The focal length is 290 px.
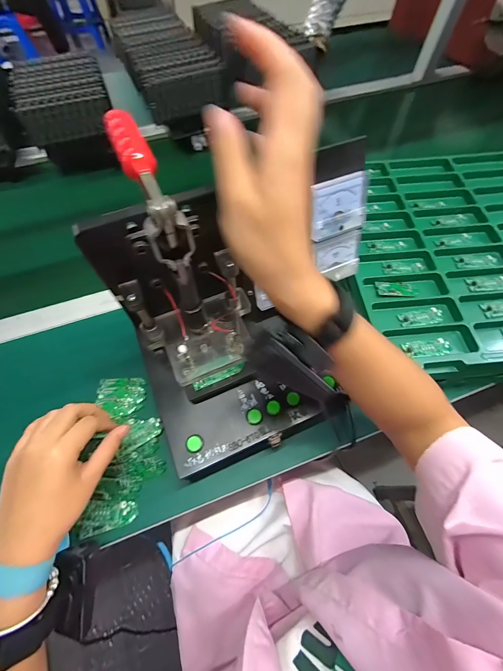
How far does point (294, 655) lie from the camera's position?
0.799 ft

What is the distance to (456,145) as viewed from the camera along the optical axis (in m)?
1.014

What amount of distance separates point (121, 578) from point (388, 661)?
841 millimetres

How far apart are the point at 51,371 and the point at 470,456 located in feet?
2.356

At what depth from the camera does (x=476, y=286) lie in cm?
40.3

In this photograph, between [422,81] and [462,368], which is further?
[422,81]

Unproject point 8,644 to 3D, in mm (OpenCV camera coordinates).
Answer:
(-176, 223, 211)

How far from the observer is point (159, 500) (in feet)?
1.096

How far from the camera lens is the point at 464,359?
337 mm

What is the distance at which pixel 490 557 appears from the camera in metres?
0.199

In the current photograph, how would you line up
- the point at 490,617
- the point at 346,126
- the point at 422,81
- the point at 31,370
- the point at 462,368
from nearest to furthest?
the point at 490,617 < the point at 462,368 < the point at 31,370 < the point at 422,81 < the point at 346,126

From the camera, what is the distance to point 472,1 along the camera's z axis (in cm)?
81.4

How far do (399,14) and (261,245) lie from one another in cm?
119.1

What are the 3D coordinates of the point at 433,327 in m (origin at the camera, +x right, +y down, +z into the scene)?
(0.234, -0.011, 0.375)

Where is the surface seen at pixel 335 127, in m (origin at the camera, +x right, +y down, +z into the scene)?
(0.344, -0.853, 1.191)

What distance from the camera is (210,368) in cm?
27.9

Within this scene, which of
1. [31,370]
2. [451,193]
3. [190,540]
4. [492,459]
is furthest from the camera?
[31,370]

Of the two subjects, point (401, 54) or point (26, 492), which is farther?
point (401, 54)

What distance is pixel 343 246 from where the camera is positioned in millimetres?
355

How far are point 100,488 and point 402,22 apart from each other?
130.8 cm

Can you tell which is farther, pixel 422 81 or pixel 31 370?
pixel 422 81

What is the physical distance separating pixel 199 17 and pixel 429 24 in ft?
1.919

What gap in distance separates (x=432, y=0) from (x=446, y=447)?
1.075 meters
